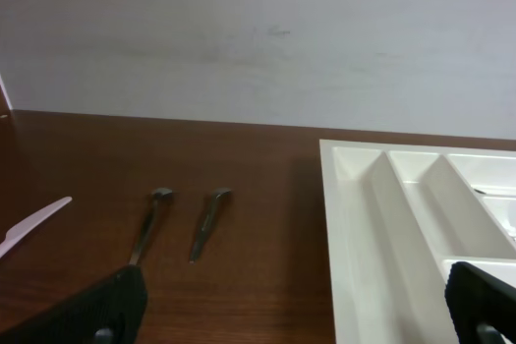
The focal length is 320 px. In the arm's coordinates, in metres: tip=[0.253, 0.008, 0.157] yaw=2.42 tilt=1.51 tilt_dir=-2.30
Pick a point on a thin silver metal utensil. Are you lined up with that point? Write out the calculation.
Thin silver metal utensil: pixel (220, 192)
Where the gripper would land if lowered straight down: below the image
Error right in the image: about -0.092 m
Error up in the image: about 0.281 m
Image right, in the arm's axes = (cos(yaw), sin(yaw)) = (cos(2.42), sin(2.42)) = (-0.751, 0.661)
Image up, in the arm's axes = (-sin(yaw), cos(yaw)) = (-0.661, -0.751)
Move = error right * image right + error up * image up = -0.092 * (-0.751, 0.661) + 0.281 * (-0.661, -0.751) = (-0.117, -0.272) m
New position = tip + move = (0.253, 0.008) + (-0.117, -0.272) = (0.136, -0.264) m
Length of the move = sqrt((-0.117)^2 + (-0.272)^2) = 0.296 m
Lined up (within 0.02 m)? 0.296 >= 0.02, so no
